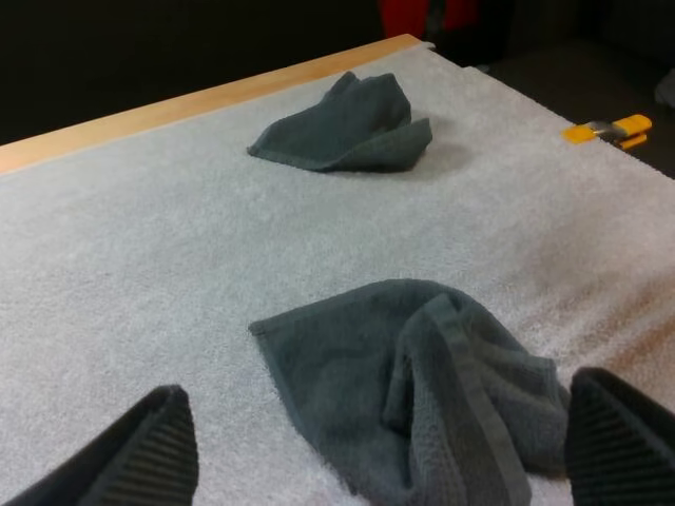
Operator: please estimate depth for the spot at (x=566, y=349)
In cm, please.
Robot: around 52.1 centimetres
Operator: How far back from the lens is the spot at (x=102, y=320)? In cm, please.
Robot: around 51.9 centimetres
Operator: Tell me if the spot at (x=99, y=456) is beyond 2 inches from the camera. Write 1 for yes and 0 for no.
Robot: 1
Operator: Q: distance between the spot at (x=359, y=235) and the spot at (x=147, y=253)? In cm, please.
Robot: around 19.4 centimetres
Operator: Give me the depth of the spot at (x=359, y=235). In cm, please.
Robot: around 61.2 centimetres
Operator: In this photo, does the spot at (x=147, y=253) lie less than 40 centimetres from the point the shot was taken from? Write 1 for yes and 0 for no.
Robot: 0
